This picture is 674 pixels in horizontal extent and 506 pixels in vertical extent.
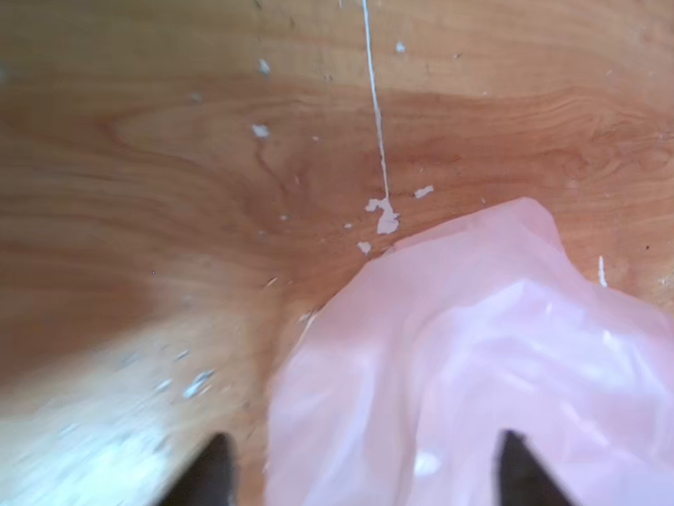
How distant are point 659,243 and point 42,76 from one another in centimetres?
35.8

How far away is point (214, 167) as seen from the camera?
0.126m

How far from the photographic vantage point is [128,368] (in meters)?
0.124

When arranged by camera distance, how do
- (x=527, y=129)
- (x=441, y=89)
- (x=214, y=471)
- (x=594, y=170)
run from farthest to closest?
(x=594, y=170), (x=527, y=129), (x=441, y=89), (x=214, y=471)

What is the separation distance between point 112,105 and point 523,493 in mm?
125

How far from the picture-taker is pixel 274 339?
14.6 centimetres

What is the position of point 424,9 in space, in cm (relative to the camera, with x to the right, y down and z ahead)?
(3.4, -8.8, 15.3)

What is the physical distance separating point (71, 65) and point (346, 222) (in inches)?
3.57

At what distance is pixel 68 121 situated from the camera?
0.349 ft

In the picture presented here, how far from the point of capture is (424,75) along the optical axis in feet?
0.521

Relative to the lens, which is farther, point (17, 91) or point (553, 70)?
point (553, 70)

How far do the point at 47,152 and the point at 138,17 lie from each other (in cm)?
4.0

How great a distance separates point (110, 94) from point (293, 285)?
0.075 metres

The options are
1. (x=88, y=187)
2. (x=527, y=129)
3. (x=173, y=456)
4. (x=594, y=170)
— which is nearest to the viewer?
(x=88, y=187)

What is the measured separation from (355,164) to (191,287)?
0.220ft

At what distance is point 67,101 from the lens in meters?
0.105

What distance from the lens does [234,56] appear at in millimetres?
123

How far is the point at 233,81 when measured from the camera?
12.4cm

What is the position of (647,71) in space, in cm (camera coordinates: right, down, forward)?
(19.7, -10.8, 24.6)

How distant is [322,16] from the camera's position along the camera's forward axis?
13.4 cm

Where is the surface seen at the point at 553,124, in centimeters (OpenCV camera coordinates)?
(11.2, -6.2, 20.5)

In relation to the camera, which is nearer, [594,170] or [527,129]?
[527,129]

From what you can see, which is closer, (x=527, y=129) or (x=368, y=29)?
(x=368, y=29)
